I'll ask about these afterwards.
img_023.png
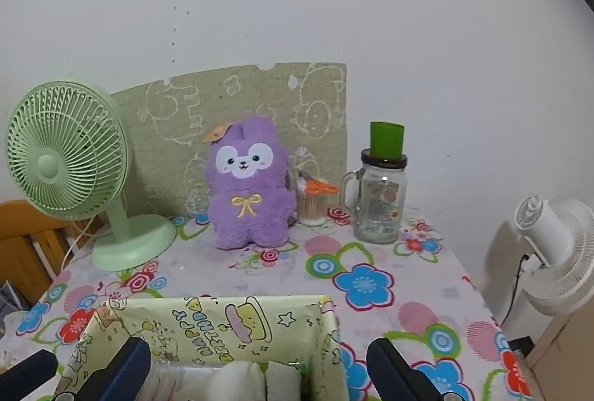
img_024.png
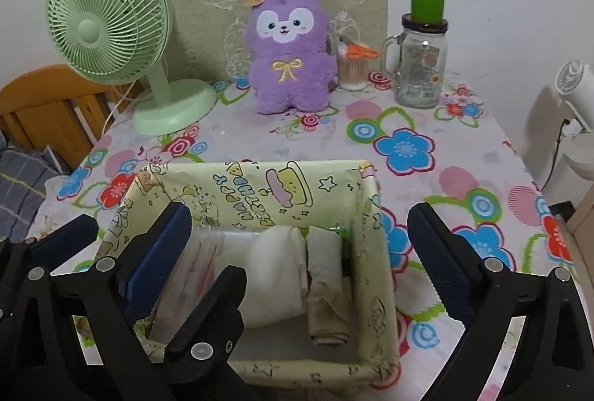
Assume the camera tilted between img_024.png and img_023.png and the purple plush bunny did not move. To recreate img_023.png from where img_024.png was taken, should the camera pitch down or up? up
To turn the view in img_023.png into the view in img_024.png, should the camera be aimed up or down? down
